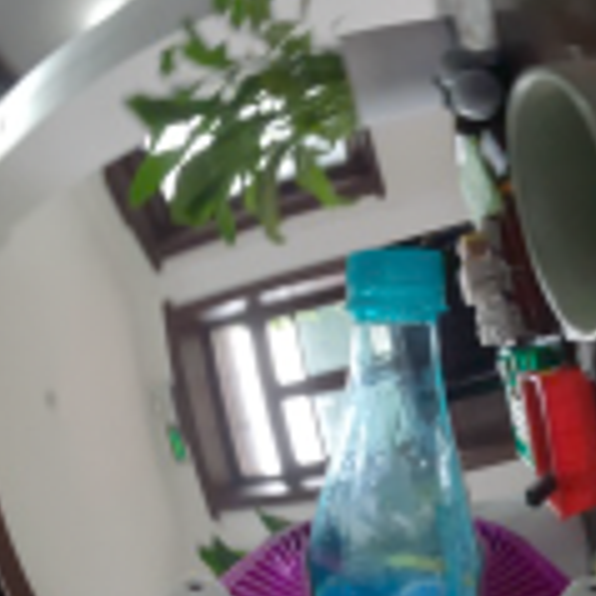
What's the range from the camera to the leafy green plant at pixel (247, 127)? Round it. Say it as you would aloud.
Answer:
sixty-two centimetres
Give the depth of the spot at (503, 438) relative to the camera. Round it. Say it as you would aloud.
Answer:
three hundred twelve centimetres
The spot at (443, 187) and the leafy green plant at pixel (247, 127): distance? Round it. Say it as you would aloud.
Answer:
three hundred fifteen centimetres
